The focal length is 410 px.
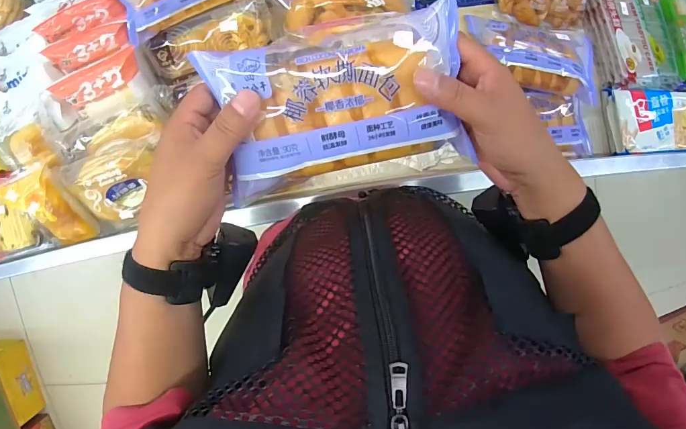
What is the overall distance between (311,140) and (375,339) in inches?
5.43

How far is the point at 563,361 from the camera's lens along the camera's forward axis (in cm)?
20.1

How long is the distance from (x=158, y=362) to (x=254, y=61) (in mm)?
235

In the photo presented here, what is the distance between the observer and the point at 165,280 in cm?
27.5

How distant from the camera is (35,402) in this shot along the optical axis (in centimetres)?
120.1

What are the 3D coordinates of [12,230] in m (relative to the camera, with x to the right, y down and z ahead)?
(-0.496, 0.008, 0.481)

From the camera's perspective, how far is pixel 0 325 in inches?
48.81

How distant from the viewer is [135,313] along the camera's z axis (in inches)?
11.01

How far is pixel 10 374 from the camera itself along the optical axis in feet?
3.70

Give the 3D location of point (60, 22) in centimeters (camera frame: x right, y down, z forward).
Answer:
(-35.4, -27.4, 41.1)

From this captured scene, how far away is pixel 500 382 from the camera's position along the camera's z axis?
0.628 ft

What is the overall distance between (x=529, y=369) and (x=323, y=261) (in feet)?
0.50

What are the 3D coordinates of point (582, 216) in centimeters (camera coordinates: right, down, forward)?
(18.5, -0.5, 27.8)

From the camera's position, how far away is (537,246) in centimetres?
30.2

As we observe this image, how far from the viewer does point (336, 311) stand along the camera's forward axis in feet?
0.81

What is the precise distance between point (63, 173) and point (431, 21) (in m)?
0.48
